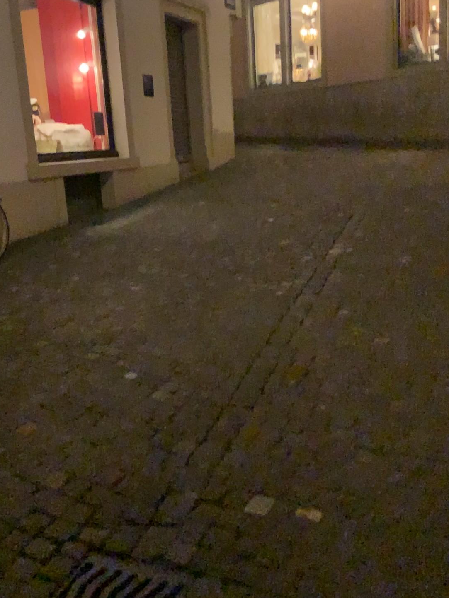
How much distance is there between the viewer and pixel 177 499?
2427 millimetres

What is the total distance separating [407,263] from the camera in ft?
16.5

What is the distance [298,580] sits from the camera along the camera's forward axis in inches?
77.1

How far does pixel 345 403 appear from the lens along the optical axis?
9.79 ft

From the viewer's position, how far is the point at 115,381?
341 centimetres

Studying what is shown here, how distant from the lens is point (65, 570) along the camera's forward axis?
6.89 ft

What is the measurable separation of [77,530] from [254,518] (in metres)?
0.61

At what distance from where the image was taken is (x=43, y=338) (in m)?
3.99

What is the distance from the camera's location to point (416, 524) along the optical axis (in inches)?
83.8

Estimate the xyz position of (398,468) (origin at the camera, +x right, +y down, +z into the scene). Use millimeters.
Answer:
(627, 615, 2433)

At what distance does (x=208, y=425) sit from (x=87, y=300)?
1975mm

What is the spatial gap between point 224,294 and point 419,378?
6.02ft

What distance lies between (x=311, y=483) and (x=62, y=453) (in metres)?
1.05

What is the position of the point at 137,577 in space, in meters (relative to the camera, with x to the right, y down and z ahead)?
(-0.27, 0.87, 2.06)

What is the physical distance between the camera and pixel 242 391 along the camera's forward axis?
325 cm

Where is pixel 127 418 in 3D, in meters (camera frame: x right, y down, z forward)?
(-0.45, 0.56, 3.04)
